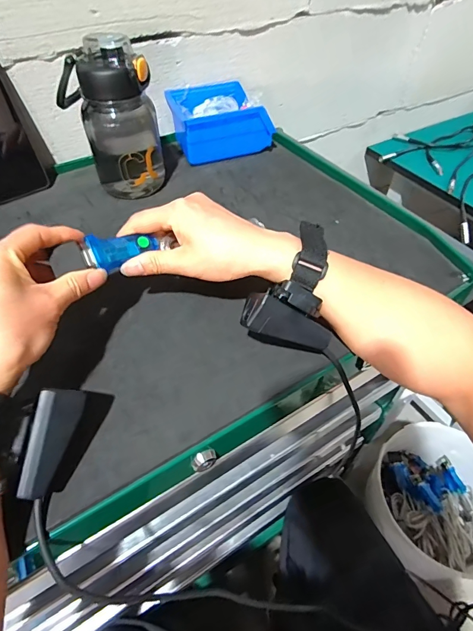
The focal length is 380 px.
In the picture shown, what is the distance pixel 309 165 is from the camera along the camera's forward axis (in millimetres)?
547

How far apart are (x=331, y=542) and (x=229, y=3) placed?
2.718 feet

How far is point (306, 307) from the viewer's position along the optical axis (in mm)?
295

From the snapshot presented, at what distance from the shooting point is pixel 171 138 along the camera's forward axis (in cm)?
60.2

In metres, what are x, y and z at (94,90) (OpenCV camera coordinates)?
(-0.159, -0.251, 0.420)

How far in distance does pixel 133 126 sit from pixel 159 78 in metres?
0.148

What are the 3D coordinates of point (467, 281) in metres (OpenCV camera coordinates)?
(0.244, -0.036, 0.397)

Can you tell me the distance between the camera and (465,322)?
1.015 feet

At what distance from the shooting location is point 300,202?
49.3cm

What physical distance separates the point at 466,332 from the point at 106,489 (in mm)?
301

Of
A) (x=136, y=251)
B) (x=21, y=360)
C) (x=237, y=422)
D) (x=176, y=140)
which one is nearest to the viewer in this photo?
(x=21, y=360)

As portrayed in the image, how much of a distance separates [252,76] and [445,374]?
1.824 ft

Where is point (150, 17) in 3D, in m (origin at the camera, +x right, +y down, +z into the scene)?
(-0.114, -0.393, 0.497)

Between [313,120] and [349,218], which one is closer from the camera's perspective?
[349,218]

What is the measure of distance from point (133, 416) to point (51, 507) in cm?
8.0

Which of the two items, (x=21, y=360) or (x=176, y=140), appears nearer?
(x=21, y=360)

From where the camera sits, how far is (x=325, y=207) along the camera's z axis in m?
0.486

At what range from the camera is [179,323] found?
1.196 feet

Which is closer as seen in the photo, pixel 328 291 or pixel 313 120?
pixel 328 291

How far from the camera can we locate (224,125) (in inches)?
20.97

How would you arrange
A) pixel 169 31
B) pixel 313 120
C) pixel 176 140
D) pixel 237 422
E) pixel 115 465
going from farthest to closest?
1. pixel 313 120
2. pixel 176 140
3. pixel 169 31
4. pixel 237 422
5. pixel 115 465

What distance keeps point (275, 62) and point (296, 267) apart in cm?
49.9

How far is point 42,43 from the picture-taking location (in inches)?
17.94
